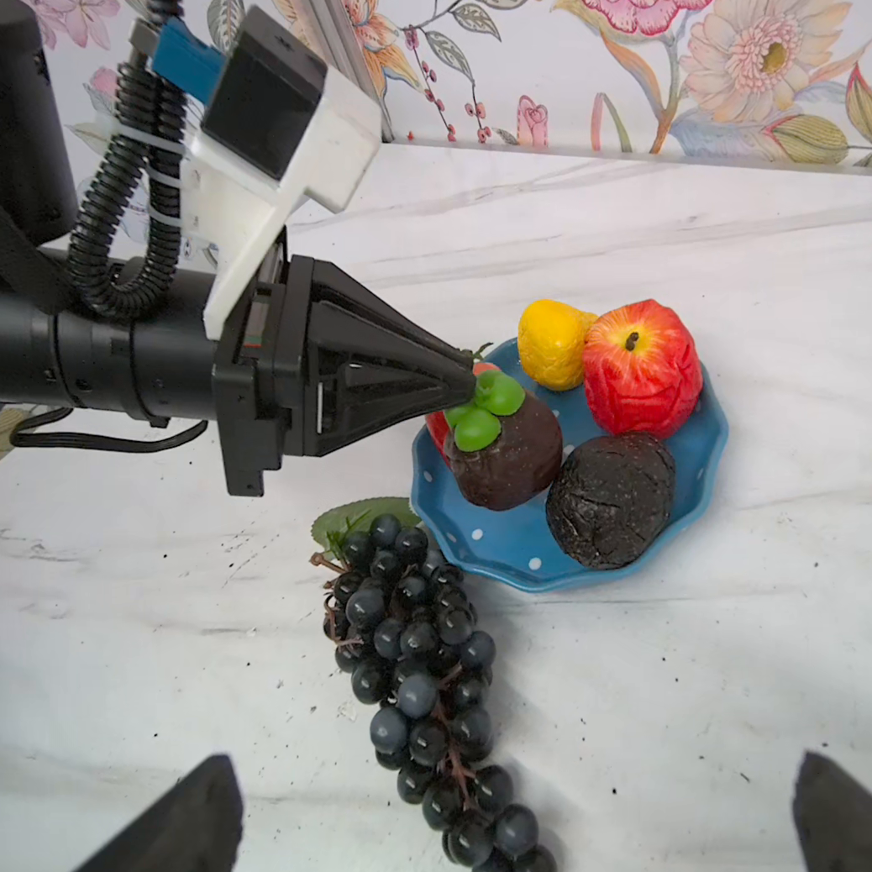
The round dark brown-purple fruit at (x=609, y=504) is approximately six centimetres in width.
The blue dotted bowl lies at roughly thirty-four centimetres from the camera.
